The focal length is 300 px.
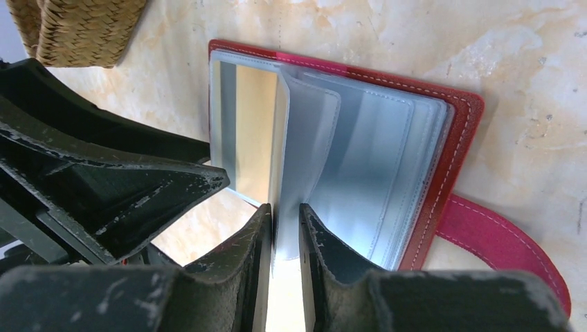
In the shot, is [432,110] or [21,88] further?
[21,88]

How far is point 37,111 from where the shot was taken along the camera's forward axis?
0.17 metres

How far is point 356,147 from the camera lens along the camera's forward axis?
0.453 feet

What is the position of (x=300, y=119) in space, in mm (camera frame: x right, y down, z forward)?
(3, -21, 132)

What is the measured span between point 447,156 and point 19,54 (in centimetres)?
71.0

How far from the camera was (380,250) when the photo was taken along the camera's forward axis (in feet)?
0.48

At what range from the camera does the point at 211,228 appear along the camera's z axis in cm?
27.4

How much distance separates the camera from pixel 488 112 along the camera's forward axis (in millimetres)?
109

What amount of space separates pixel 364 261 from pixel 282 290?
0.17m

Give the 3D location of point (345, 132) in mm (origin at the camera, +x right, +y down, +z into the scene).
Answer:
(24, -17, 140)

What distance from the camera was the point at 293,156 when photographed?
0.14m

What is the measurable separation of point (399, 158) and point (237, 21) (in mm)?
123

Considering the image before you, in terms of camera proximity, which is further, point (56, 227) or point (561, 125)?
point (56, 227)

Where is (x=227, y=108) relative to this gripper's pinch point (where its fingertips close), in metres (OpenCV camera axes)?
(-0.038, -0.057, 0.038)

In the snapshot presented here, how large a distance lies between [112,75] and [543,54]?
0.35 meters

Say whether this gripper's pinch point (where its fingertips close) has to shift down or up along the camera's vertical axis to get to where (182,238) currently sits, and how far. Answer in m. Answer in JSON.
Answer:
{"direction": "down", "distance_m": 0.056}

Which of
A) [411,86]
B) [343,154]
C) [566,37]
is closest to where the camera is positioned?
[566,37]

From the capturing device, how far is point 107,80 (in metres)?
0.33

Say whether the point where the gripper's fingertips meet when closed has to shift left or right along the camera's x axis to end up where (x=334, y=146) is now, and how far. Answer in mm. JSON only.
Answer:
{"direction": "right", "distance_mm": 24}

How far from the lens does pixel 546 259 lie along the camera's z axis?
109mm

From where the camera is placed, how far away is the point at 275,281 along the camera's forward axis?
0.23 metres

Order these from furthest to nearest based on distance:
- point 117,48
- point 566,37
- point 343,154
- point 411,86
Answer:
point 117,48 > point 343,154 > point 411,86 > point 566,37

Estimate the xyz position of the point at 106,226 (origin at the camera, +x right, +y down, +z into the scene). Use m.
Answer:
(-0.101, 0.032, 0.160)

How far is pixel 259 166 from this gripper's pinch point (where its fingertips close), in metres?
0.05

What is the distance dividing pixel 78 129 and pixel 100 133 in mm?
11

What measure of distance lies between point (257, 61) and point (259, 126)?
0.119 feet

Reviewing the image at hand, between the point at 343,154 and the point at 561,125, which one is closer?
the point at 561,125
